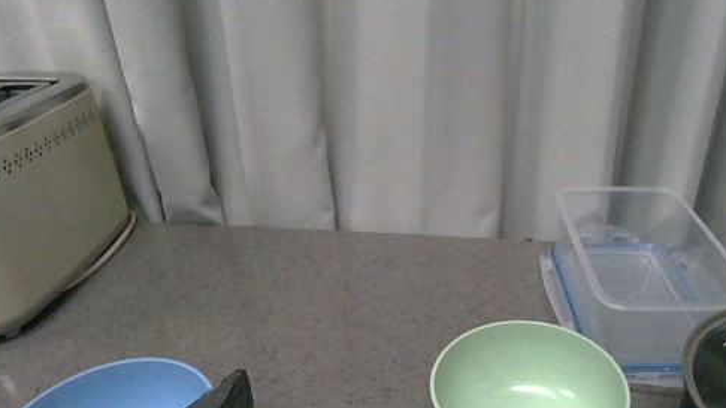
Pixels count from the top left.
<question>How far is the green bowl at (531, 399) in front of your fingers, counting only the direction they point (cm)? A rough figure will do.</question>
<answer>26 cm from the fingertips.</answer>
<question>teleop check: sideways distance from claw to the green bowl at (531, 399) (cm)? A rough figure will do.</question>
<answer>Roughly 6 cm to the right.</answer>
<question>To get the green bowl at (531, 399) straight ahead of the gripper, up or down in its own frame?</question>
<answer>Shift down.</answer>
